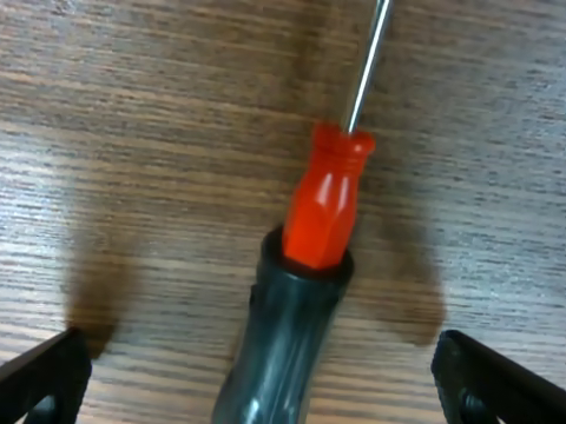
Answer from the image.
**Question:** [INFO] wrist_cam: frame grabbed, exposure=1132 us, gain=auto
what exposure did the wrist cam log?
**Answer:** The logged exposure was 1132 us.

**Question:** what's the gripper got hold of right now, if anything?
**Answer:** nothing, fingers are open

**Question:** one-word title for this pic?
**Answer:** Screwdriver

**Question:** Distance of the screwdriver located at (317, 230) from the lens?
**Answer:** approximately 2.6 inches

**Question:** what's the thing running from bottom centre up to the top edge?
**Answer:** It's a screwdriver with a red and black handle and a metal shaft.

